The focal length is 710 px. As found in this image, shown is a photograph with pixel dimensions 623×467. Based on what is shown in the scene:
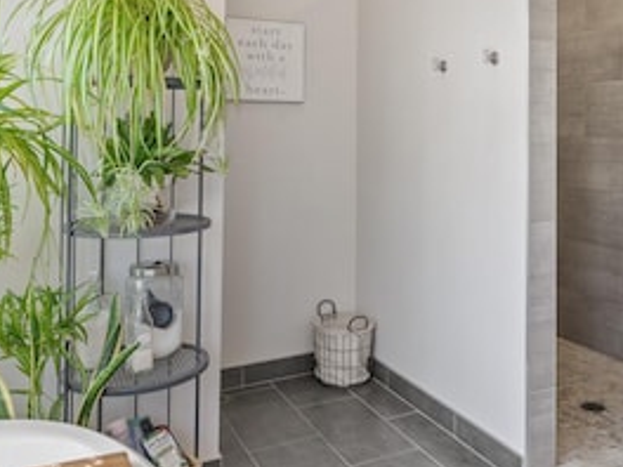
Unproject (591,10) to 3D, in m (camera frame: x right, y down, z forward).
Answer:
(1.53, -1.22, 3.58)

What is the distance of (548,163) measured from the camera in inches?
95.5

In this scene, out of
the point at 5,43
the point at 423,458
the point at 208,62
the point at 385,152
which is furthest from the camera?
the point at 385,152

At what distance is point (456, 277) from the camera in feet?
9.58

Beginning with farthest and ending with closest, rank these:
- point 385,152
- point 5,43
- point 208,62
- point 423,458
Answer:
point 385,152 → point 423,458 → point 5,43 → point 208,62

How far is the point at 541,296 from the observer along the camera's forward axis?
2.48m

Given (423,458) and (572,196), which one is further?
(572,196)

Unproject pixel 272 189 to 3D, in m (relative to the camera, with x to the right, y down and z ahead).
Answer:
(-0.18, -0.23, 3.65)

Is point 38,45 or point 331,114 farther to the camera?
point 331,114

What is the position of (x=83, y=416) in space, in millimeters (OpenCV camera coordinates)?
(-484, 393, 1733)

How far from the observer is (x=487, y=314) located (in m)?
2.72

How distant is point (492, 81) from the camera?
2.57m

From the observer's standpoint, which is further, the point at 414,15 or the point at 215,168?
the point at 414,15

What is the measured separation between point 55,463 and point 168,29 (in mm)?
1166

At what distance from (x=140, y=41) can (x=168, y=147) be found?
374 mm

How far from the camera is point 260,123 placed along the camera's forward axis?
3.57 m

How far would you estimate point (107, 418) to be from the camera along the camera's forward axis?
258 cm

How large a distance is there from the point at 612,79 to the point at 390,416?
80.5 inches

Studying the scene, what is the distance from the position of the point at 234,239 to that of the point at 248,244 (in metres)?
0.08

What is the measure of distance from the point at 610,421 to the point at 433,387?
77cm

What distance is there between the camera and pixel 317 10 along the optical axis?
361 cm

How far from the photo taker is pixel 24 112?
1.64m

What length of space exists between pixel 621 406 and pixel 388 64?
193cm
